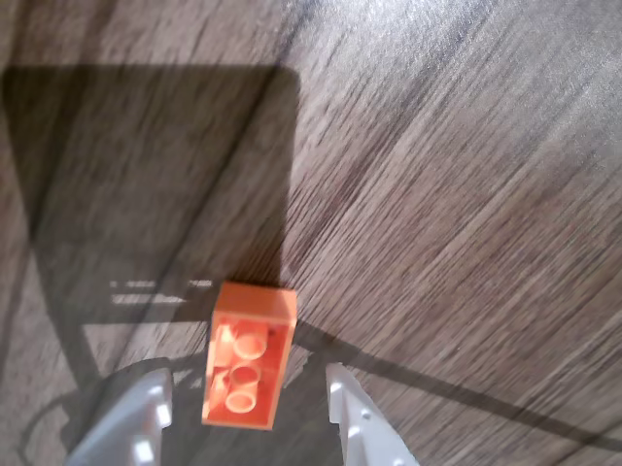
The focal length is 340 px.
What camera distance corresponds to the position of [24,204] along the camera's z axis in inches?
2.68

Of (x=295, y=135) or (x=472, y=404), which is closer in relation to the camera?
(x=295, y=135)

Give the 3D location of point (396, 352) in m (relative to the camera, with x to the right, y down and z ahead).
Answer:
(0.028, 0.024, 0.083)

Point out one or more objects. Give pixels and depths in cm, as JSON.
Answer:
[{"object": "lego block", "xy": [247, 356], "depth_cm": 6.9}]

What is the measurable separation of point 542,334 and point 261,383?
0.222 feet

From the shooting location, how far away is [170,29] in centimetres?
5.5

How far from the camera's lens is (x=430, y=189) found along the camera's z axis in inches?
2.60

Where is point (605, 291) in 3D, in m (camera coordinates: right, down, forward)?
(0.073, 0.008, 0.075)

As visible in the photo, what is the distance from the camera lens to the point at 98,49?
5.7cm

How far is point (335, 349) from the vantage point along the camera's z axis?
8.3 cm

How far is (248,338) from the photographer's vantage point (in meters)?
0.068

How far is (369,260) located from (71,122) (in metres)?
0.063

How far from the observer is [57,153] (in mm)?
64

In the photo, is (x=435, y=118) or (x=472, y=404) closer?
(x=435, y=118)

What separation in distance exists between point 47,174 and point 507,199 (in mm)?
90

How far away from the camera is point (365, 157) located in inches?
2.50
